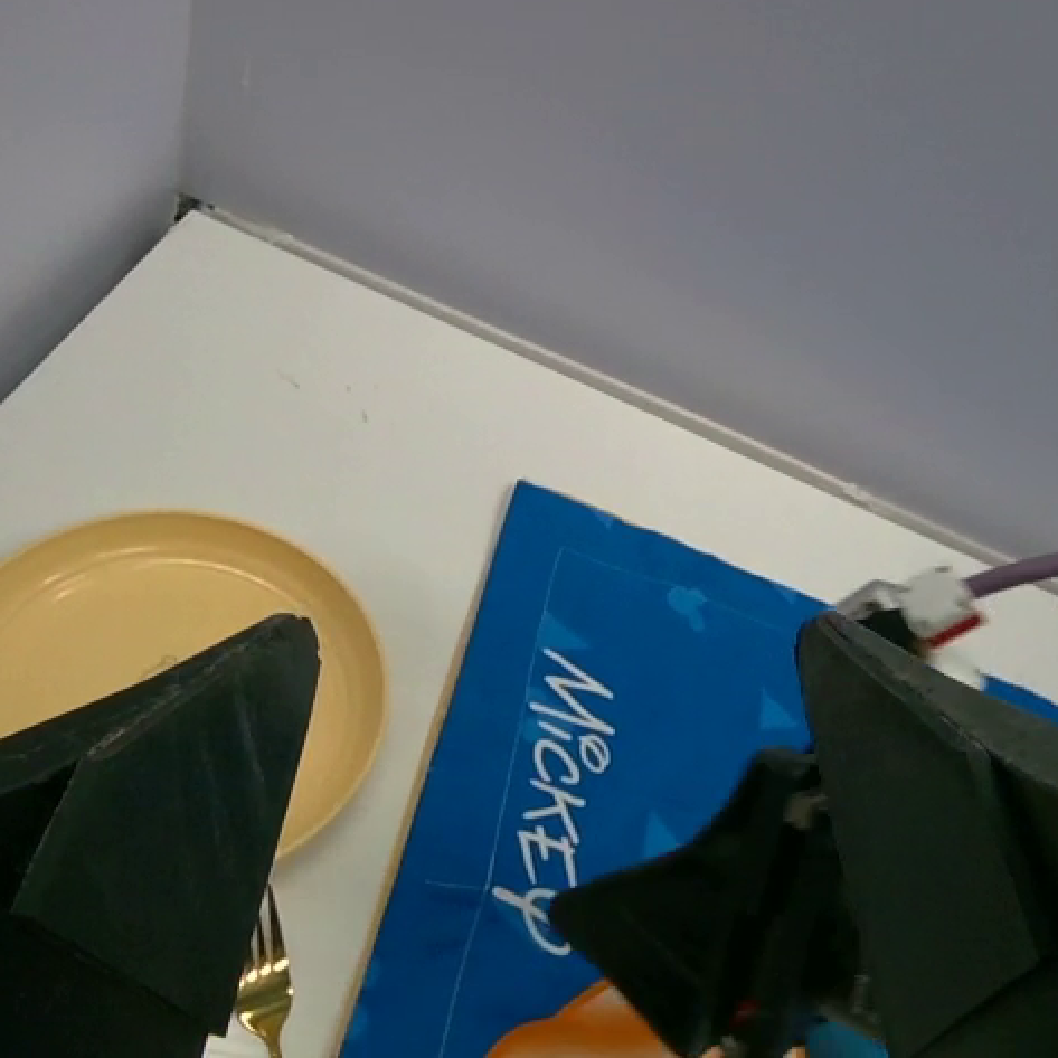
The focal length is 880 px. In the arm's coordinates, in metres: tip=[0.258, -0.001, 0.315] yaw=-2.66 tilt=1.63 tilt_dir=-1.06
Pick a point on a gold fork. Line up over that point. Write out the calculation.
Gold fork: at (265, 985)
Where the gripper would land: (285, 1039)
Gap right in the picture ~ -0.013 m
Gap up in the picture ~ 0.020 m
Picture right, in the arm's axes = (cos(yaw), sin(yaw)) = (cos(-2.66), sin(-2.66)) = (-0.886, -0.463)
Picture up, in the arm's axes = (-sin(yaw), cos(yaw)) = (0.463, -0.886)
Move = gap right * picture right + gap up * picture up = -0.013 * (-0.886, -0.463) + 0.020 * (0.463, -0.886) = (0.021, -0.012) m
Target = tip + move = (0.258, -0.001) + (0.021, -0.012) = (0.279, -0.013) m
Length of the move = sqrt(0.021**2 + (-0.012)**2) = 0.024 m
Lined up already (within 0.02 m)? 0.024 >= 0.02, so no
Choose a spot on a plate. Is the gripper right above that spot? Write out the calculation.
Plate: at (110, 600)
Where the gripper would land: (285, 1039)
Gap right in the picture ~ -0.130 m
Gap up in the picture ~ 0.183 m
Picture right, in the arm's axes = (cos(yaw), sin(yaw)) = (cos(-2.66), sin(-2.66)) = (-0.886, -0.463)
Picture up, in the arm's axes = (-sin(yaw), cos(yaw)) = (0.463, -0.886)
Move = gap right * picture right + gap up * picture up = -0.130 * (-0.886, -0.463) + 0.183 * (0.463, -0.886) = (0.200, -0.102) m
Target = tip + move = (0.258, -0.001) + (0.200, -0.102) = (0.458, -0.103) m
Length of the move = sqrt(0.200**2 + (-0.102)**2) = 0.225 m
Lined up (within 0.02 m)? 0.225 >= 0.02, so no
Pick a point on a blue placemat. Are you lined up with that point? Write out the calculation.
Blue placemat: at (627, 667)
Where the gripper would land: (285, 1039)
Gap right in the picture ~ 0.158 m
Gap up in the picture ~ 0.222 m
Picture right, in the arm's axes = (cos(yaw), sin(yaw)) = (cos(-2.66), sin(-2.66)) = (-0.886, -0.463)
Picture up, in the arm's axes = (-sin(yaw), cos(yaw)) = (0.463, -0.886)
Move = gap right * picture right + gap up * picture up = 0.158 * (-0.886, -0.463) + 0.222 * (0.463, -0.886) = (-0.037, -0.270) m
Target = tip + move = (0.258, -0.001) + (-0.037, -0.270) = (0.221, -0.271) m
Length of the move = sqrt((-0.037)**2 + (-0.270)**2) = 0.273 m
Lined up (within 0.02 m)? 0.273 >= 0.02, so no
